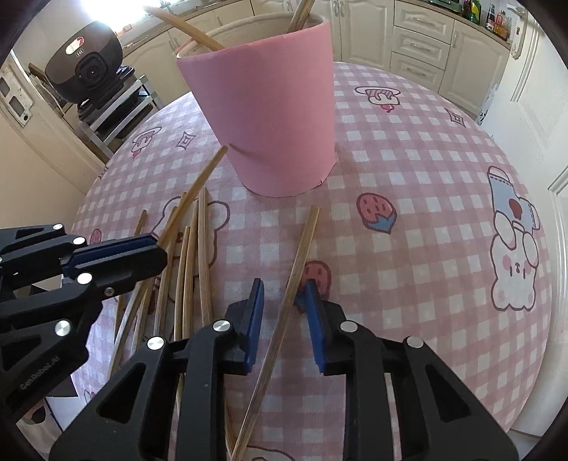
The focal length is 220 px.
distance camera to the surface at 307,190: 151mm
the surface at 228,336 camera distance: 73mm
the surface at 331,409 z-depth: 92mm
